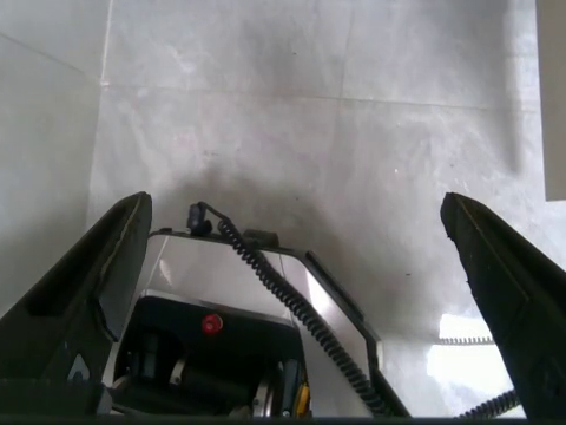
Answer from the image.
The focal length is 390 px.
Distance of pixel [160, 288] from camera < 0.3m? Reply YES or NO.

NO

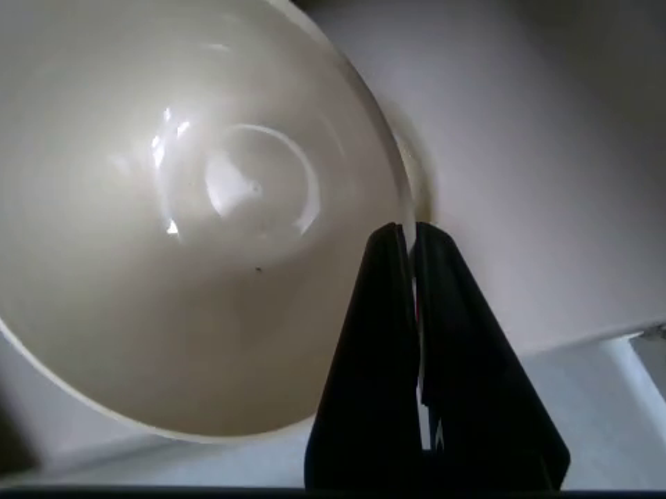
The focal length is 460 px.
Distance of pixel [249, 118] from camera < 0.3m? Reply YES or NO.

YES

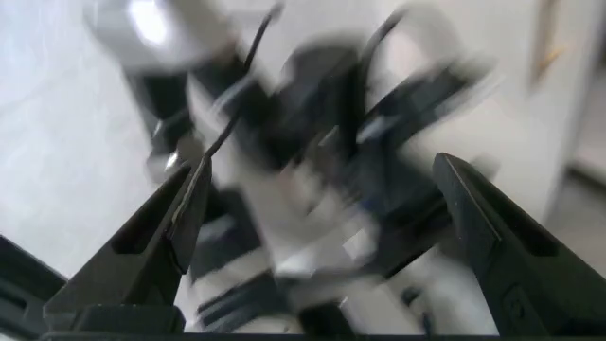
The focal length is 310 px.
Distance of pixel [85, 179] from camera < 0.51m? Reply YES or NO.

NO

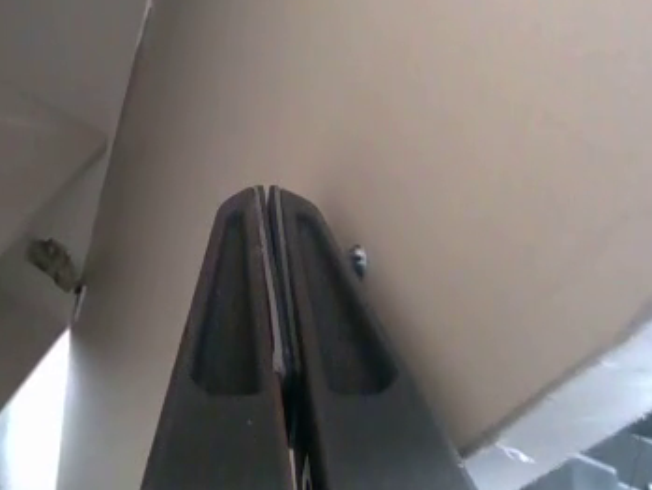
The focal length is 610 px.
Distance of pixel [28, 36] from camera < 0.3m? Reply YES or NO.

NO

